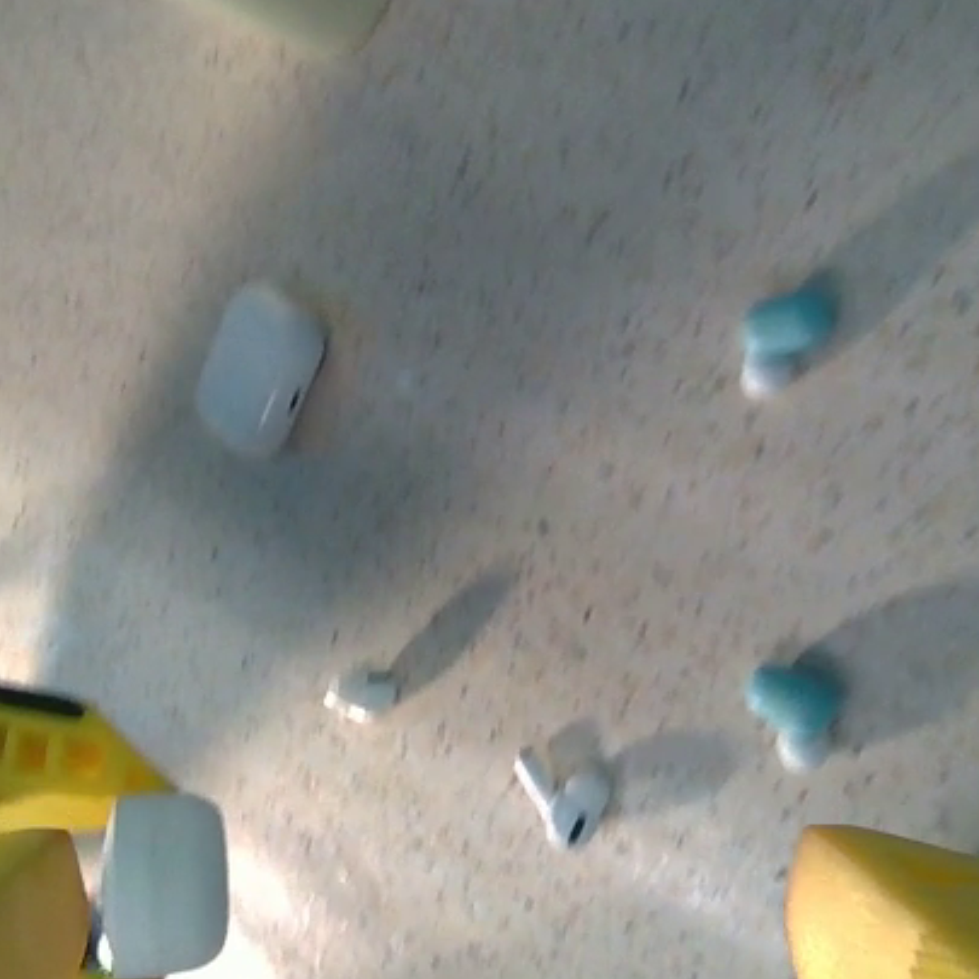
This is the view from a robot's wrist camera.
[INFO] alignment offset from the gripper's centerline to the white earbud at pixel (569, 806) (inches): right by 1.6 / down by 4.7
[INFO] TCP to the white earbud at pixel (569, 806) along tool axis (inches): 5.5
